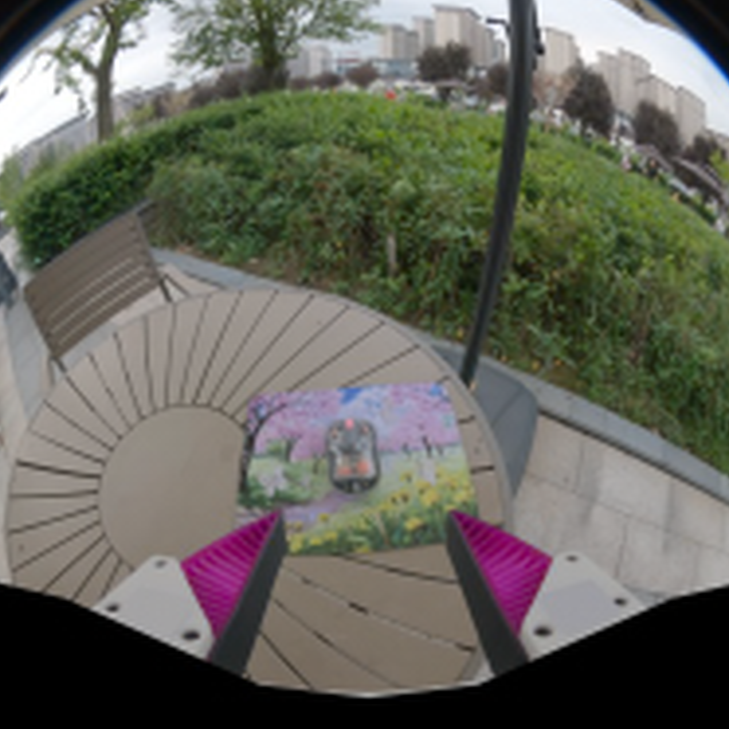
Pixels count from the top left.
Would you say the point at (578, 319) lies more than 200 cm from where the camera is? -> no
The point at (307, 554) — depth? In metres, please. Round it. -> 0.32 m.
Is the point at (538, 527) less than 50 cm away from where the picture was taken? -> no
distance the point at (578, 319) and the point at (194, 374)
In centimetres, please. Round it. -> Approximately 162 cm.
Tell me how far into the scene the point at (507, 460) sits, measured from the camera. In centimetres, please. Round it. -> 108 cm from the camera.
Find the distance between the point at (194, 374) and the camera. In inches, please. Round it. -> 19 in or so.
